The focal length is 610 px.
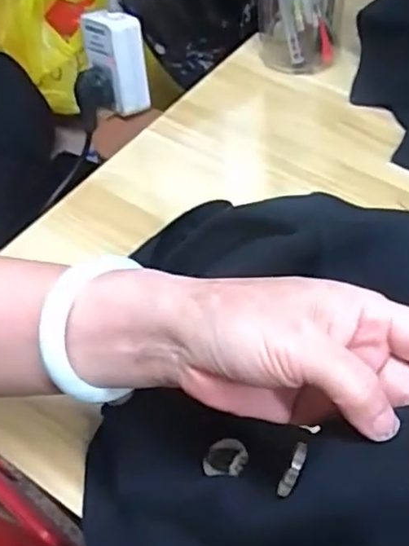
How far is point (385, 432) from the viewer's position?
22.3 cm

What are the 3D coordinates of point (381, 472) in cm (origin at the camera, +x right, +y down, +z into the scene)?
(6.7, 7.5, 21.7)

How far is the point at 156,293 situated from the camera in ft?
0.865

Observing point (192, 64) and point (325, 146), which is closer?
point (325, 146)

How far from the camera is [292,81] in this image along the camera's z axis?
636mm

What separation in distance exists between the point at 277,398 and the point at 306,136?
37.8 centimetres

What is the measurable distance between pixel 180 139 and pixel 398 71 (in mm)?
211

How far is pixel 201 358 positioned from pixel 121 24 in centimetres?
49.4

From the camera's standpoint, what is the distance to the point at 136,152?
0.601 meters

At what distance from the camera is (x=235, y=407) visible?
0.258 metres

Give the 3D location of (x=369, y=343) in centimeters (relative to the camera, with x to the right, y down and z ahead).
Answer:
(6.7, 2.9, 23.9)

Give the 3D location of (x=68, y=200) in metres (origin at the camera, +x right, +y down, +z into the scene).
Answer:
(-0.117, -0.059, 0.566)

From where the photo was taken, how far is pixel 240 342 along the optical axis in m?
0.228

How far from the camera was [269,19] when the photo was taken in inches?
26.17

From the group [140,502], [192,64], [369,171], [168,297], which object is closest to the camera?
[168,297]

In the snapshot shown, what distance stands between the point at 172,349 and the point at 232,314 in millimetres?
36

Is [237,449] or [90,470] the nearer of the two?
[237,449]

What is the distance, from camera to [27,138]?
0.835 metres

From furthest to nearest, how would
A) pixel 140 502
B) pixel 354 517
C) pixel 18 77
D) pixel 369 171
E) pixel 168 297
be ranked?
pixel 18 77, pixel 369 171, pixel 140 502, pixel 168 297, pixel 354 517

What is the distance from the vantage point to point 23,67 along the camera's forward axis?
85.1 cm

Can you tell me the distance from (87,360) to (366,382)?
0.129m

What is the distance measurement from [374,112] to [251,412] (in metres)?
0.416

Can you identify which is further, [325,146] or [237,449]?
[325,146]
